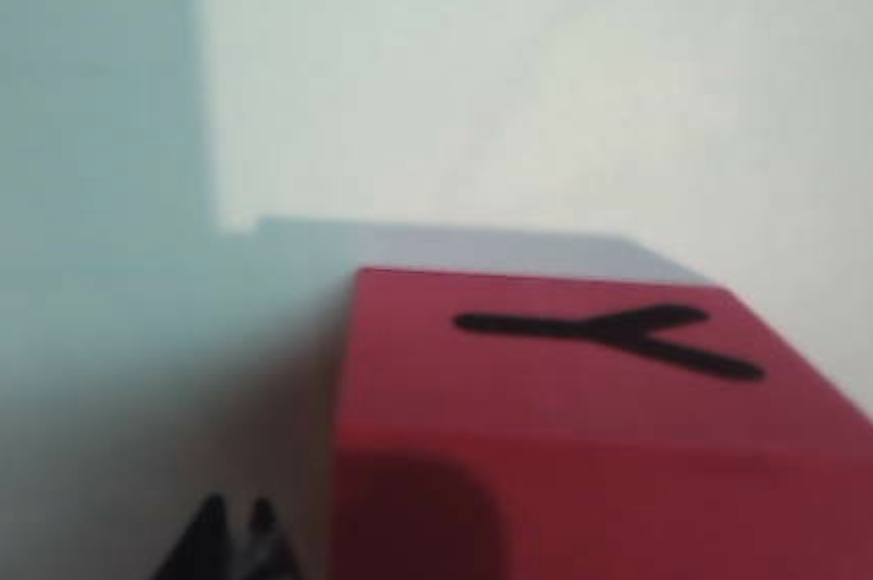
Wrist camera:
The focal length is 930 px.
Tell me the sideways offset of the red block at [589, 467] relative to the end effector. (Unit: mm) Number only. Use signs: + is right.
+33
